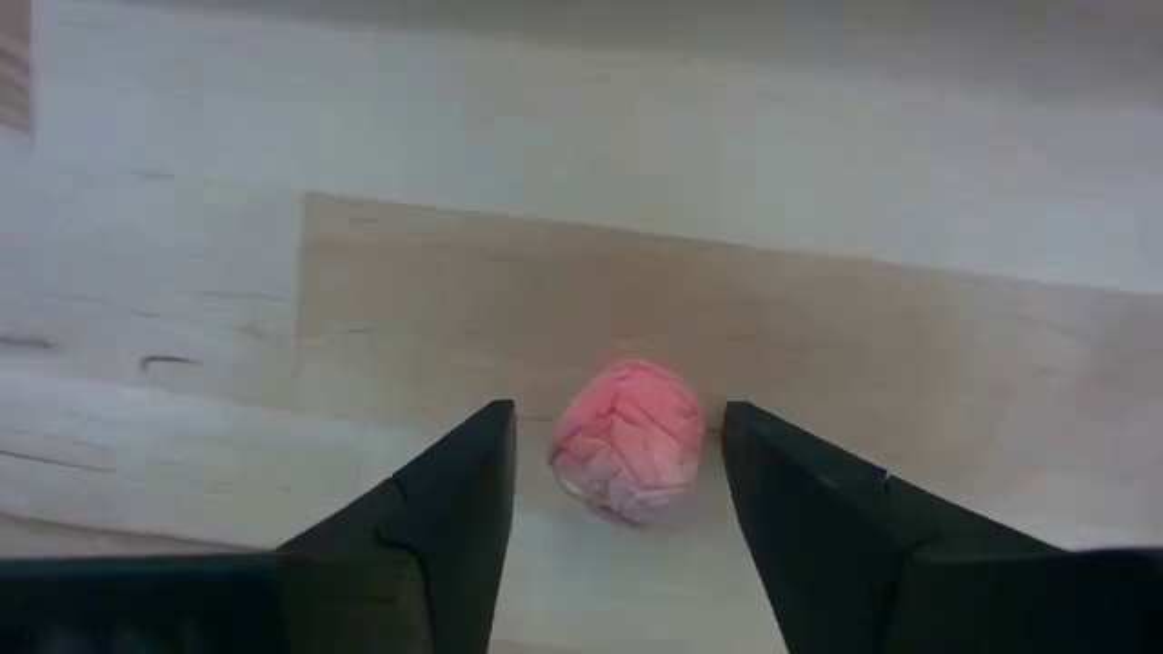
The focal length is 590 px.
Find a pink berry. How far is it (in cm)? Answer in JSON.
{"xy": [626, 442], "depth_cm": 9.1}
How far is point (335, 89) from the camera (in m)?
0.11
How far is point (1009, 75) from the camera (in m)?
0.10
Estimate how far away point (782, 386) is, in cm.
11.2
